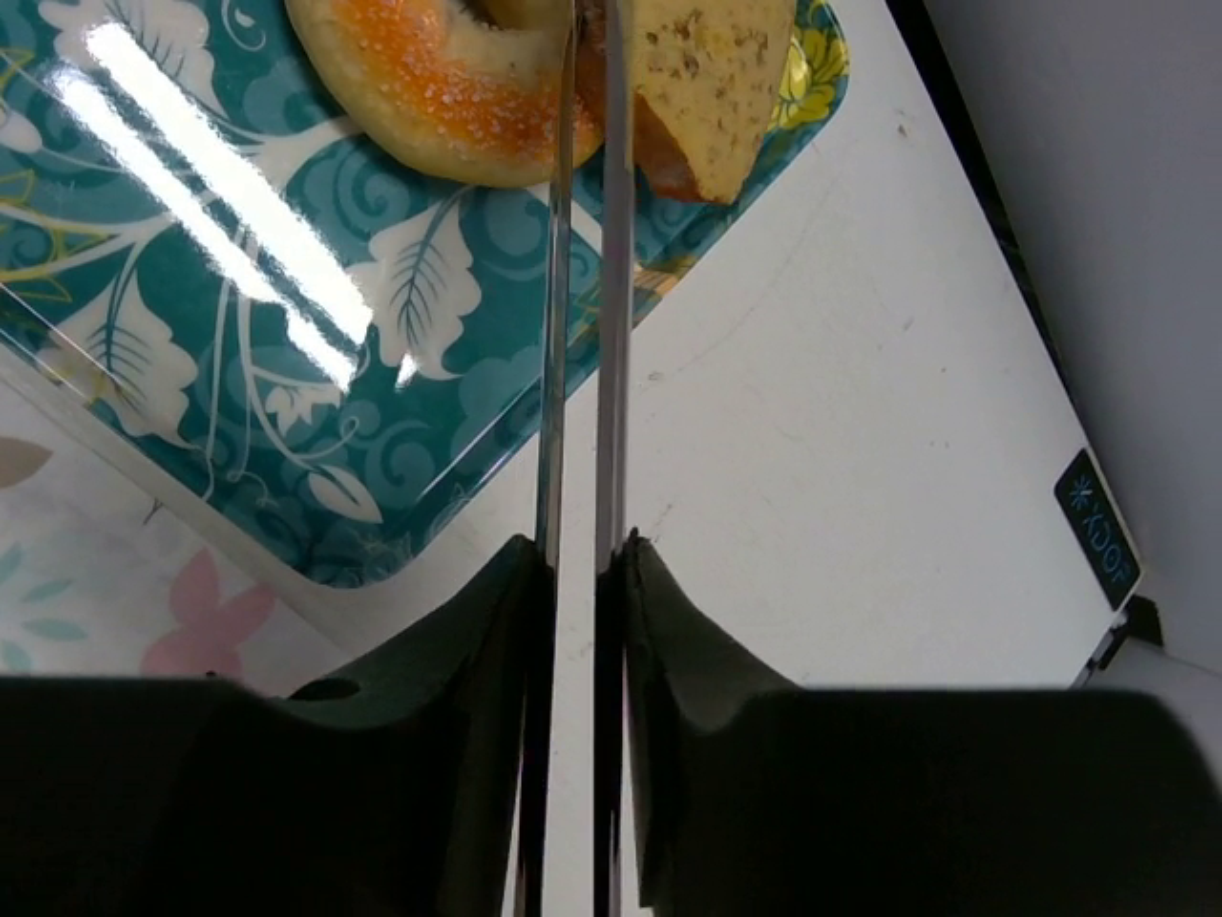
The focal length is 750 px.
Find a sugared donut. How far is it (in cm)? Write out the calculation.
Location: (449, 106)
Opposite edges: (326, 85), (558, 99)
Size in the image = sqrt((558 - 326)^2 + (99 - 85)^2) = 232 px
Physical size: about 6.1 cm
Depth = focal length * physical size / size in the image = 750 * 6.1 / 232 = 19.7 cm
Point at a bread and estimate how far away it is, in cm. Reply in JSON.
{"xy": [707, 77], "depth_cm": 20.8}
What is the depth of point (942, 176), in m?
0.33
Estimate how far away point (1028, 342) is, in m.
0.37
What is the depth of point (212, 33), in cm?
19.5
